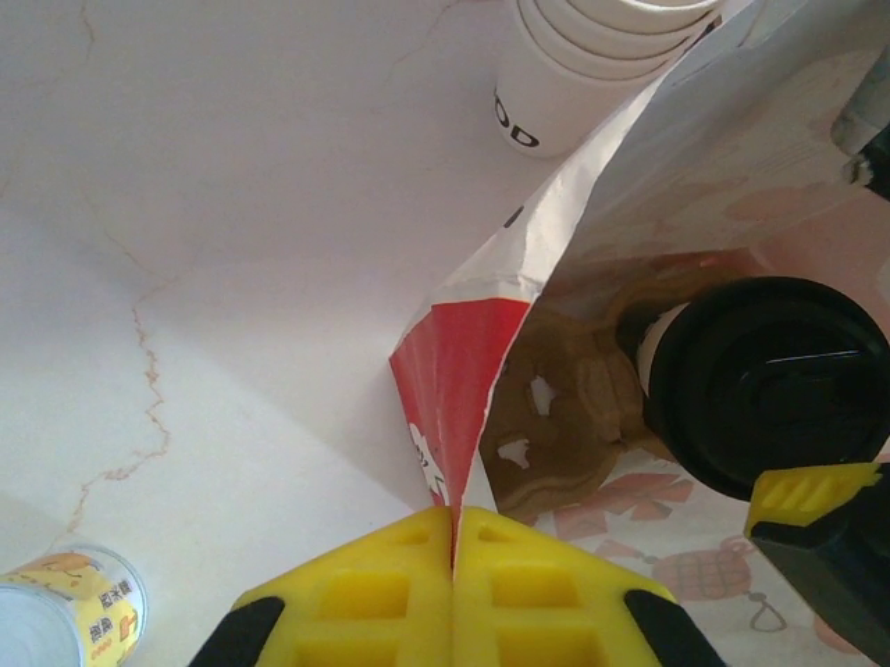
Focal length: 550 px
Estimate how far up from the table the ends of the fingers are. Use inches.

9.1

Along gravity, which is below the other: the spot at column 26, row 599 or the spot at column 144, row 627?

spot at column 144, row 627

